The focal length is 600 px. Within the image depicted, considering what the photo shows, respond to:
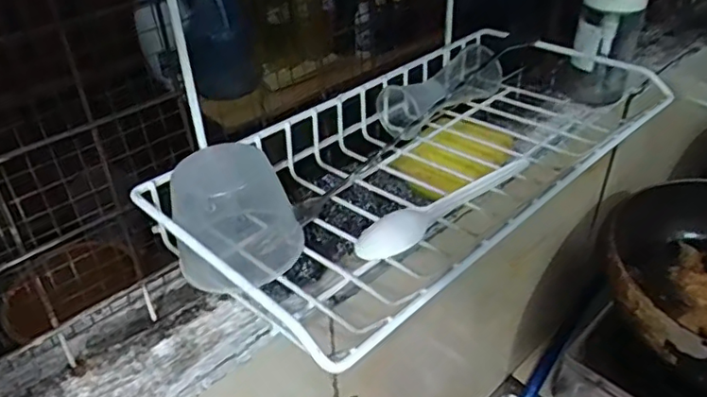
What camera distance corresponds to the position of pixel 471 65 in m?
0.548

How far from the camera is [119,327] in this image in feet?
1.322

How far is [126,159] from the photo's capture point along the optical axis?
35.5 cm

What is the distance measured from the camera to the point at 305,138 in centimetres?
44.4

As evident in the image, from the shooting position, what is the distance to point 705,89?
1196 mm

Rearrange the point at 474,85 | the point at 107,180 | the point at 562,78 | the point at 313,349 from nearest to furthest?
the point at 313,349 → the point at 107,180 → the point at 474,85 → the point at 562,78

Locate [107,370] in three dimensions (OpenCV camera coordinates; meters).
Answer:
(-0.152, 0.106, 0.373)

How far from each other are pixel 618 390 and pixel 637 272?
13.9 centimetres

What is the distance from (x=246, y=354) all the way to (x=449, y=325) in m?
0.457

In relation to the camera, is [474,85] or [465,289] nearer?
[474,85]

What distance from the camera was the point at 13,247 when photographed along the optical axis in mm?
324

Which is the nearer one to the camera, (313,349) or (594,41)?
(313,349)

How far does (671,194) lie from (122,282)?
2.025 ft

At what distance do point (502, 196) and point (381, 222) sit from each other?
84mm

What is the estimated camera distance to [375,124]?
1.619ft

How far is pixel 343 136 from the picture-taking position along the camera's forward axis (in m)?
0.469

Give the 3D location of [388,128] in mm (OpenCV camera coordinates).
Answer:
(28, -56, 484)

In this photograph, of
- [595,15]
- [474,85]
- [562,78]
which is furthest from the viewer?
[562,78]

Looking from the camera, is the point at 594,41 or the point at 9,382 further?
the point at 594,41

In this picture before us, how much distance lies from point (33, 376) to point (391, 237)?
0.237m

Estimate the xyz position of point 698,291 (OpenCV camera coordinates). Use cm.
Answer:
(38.3, 10.3, 66.9)

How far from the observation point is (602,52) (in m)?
0.639
